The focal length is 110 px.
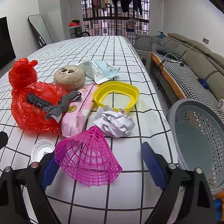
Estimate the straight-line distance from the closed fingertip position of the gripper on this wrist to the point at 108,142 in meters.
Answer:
0.009

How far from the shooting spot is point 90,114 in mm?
164

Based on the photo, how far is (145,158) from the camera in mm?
101

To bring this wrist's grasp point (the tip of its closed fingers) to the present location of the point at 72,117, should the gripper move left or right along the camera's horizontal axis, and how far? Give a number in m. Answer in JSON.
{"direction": "left", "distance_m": 0.040}

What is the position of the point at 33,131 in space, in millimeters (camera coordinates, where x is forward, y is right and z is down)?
(123, -115, 27)

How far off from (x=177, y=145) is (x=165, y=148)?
62 mm

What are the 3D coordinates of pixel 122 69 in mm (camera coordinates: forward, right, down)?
(275, 31, -117)

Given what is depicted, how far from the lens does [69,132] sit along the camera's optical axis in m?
0.118

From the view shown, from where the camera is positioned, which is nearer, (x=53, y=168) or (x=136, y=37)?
(x=53, y=168)

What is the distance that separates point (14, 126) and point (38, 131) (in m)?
0.088

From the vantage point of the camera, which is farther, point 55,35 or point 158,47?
point 55,35

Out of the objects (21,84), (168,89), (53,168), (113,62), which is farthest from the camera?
(168,89)

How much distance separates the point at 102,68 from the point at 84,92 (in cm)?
7.8

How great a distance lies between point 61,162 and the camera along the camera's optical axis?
0.310 feet

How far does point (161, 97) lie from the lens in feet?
4.453

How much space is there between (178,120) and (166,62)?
116.8cm

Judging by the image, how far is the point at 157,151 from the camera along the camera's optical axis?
0.117 meters

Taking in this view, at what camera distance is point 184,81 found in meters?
0.828

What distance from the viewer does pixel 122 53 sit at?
0.385 meters

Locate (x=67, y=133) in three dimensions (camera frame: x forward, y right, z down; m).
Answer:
(0.119, -0.054, 0.026)

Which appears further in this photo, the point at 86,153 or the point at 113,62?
the point at 113,62

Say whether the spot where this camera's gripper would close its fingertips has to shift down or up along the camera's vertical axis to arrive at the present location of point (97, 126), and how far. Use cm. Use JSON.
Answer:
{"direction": "up", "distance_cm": 2.3}

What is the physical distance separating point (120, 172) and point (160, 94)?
1.499m

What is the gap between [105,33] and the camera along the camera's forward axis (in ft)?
9.935

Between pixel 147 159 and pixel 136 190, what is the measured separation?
0.039 m

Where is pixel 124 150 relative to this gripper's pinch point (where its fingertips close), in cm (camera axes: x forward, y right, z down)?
(-0.1, 2.5, 0.4)

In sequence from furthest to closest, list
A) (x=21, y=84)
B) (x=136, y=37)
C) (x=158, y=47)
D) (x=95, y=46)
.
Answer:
(x=158, y=47), (x=136, y=37), (x=95, y=46), (x=21, y=84)
